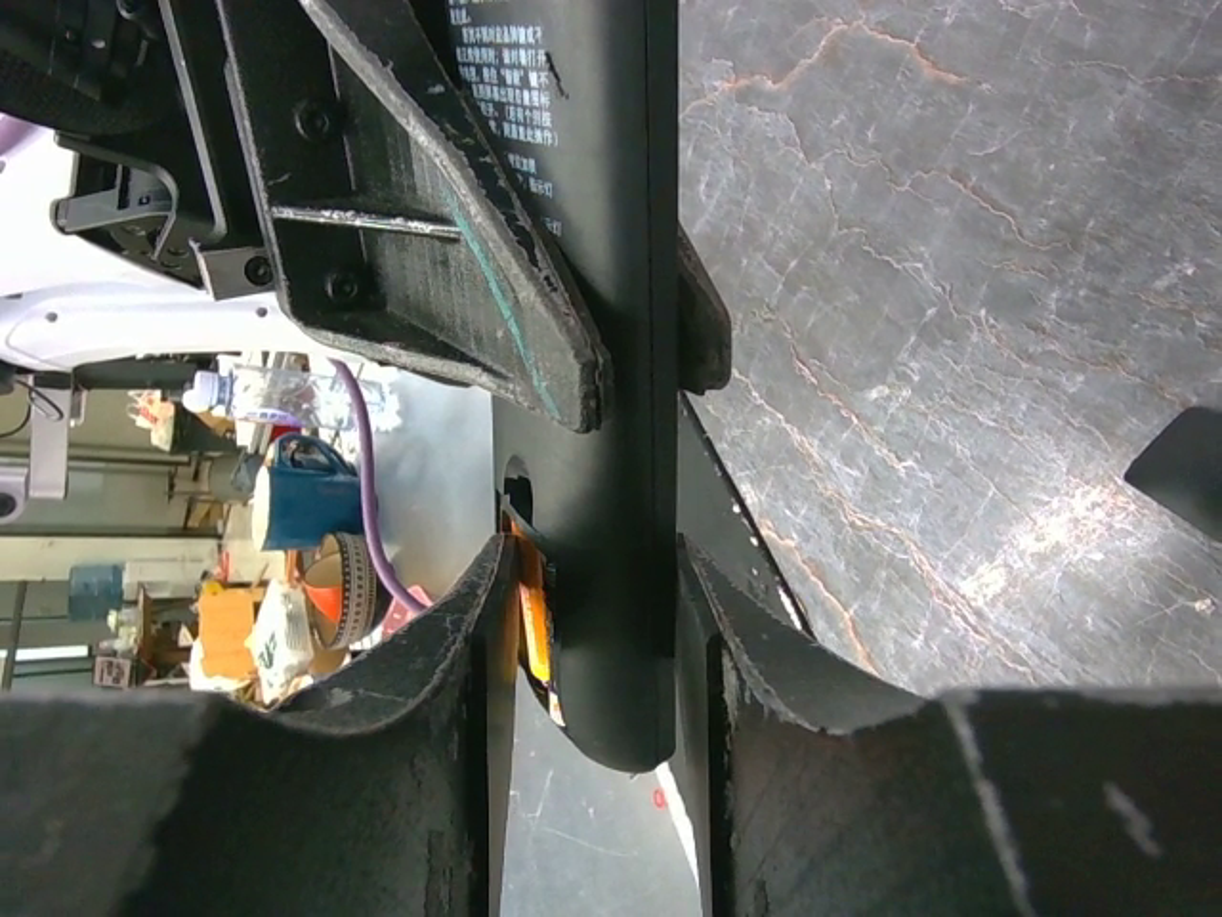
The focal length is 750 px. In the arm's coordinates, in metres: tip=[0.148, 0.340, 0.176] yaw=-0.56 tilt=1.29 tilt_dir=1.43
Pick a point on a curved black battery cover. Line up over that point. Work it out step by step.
Curved black battery cover: at (569, 81)
Spot straight below the gripper: (1016, 563)
Error right in the image ≈ 0.056 m, after correcting for the viewing angle (in raw pixels, the point is left of the landing spot)
Error up in the image ≈ 0.053 m
Image right, in the arm's axes = (cos(yaw), sin(yaw)) = (cos(-0.56), sin(-0.56)) = (0.847, -0.531)
Image up, in the arm's axes = (-sin(yaw), cos(yaw)) = (0.531, 0.847)
Move = error right * image right + error up * image up = 0.056 * (0.847, -0.531) + 0.053 * (0.531, 0.847) = (0.076, 0.015) m
Goal = tip + move = (0.148, 0.340) + (0.076, 0.015) = (0.224, 0.355) m
Distance to move = sqrt(0.076^2 + 0.015^2) = 0.077 m
Lined up before moving (within 0.02 m)? 0.077 >= 0.02, so no
